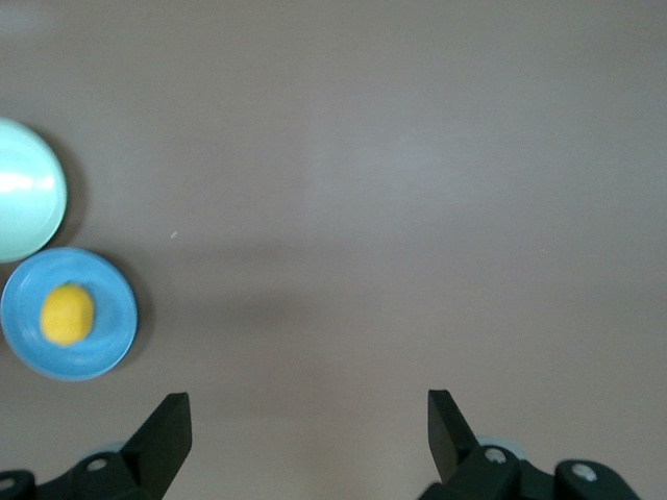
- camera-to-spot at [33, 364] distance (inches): 24
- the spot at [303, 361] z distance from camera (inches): 25
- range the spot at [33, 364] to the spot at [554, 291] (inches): 31
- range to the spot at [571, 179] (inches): 23
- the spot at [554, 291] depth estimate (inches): 24
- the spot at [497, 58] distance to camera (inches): 22
